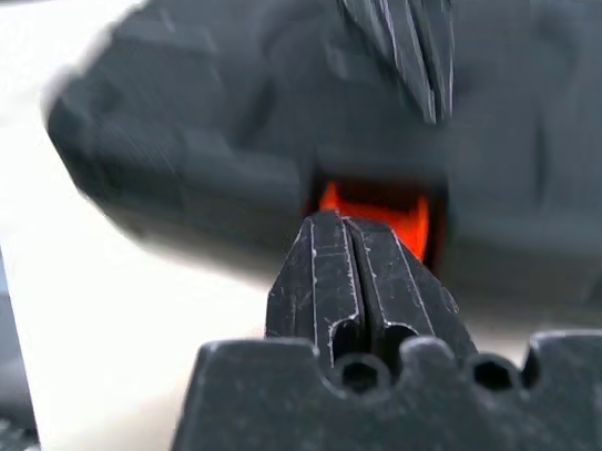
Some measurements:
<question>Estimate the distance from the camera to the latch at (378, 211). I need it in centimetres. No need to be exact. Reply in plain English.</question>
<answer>Roughly 12 cm.</answer>
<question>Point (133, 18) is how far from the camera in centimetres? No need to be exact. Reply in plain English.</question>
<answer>It's 17 cm away.</answer>
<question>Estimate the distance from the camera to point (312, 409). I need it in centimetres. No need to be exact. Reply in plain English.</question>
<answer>I'd say 5 cm.</answer>
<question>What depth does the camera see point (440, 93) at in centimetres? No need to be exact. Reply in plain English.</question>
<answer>About 13 cm.</answer>
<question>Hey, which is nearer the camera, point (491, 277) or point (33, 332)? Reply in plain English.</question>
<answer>Pretty sure it's point (491, 277).</answer>
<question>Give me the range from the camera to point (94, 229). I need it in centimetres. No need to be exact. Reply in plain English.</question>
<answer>Somewhere near 19 cm.</answer>
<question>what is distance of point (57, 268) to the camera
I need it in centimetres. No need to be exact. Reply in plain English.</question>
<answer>Approximately 18 cm.</answer>
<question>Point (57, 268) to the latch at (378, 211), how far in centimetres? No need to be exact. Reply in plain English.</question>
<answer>Around 14 cm, point to point.</answer>
